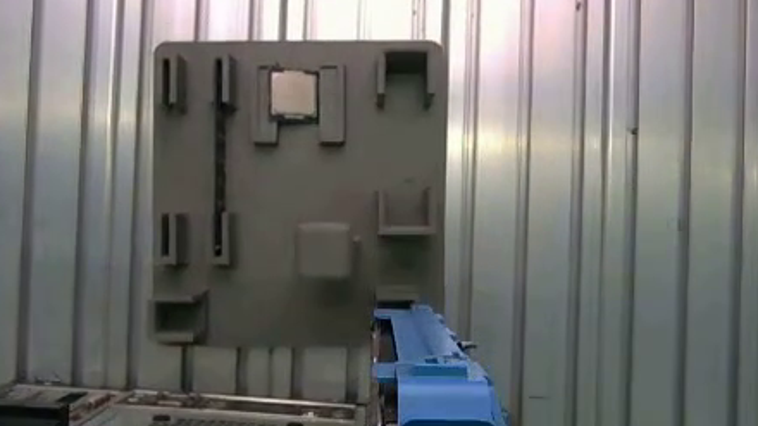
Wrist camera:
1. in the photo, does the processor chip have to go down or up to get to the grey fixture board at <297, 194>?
down
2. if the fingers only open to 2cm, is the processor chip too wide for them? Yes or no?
yes
